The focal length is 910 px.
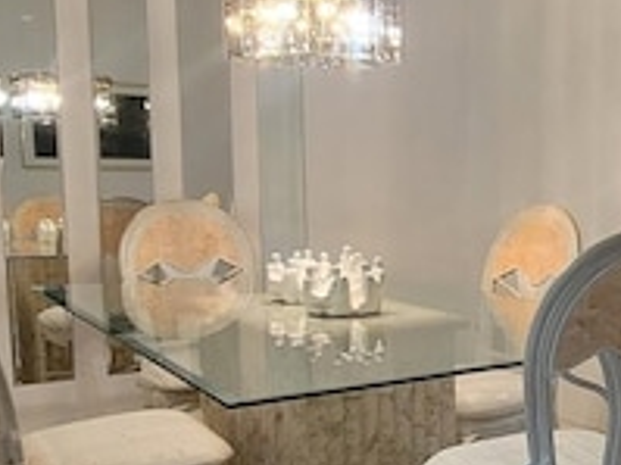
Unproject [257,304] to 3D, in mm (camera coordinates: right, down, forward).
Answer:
(-146, 231, 3027)

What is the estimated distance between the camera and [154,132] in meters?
4.03

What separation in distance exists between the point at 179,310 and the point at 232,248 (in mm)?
649

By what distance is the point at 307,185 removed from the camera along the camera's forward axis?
4332mm

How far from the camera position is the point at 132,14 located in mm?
3975

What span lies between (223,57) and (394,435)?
2.20m

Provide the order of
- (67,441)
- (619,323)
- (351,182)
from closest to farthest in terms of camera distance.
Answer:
1. (619,323)
2. (67,441)
3. (351,182)

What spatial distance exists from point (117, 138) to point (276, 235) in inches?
29.6

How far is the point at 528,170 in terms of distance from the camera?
4.26 meters

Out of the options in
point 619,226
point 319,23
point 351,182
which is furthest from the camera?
point 351,182

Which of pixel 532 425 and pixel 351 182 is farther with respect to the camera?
pixel 351 182

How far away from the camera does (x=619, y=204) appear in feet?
12.1

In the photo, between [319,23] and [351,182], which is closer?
[319,23]

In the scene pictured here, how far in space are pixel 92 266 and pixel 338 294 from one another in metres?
1.48

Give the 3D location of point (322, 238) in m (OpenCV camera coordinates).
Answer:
(0.08, 0.03, 4.36)

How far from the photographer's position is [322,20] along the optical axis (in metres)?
3.00

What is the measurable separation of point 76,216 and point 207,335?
1.56 meters

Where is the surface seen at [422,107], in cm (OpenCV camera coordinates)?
(56, -61, 455)

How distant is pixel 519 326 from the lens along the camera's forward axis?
8.23 ft

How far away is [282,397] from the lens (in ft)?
6.06

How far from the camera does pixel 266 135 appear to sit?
167 inches

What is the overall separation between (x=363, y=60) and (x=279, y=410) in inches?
49.8

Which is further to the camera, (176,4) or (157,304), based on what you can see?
(176,4)
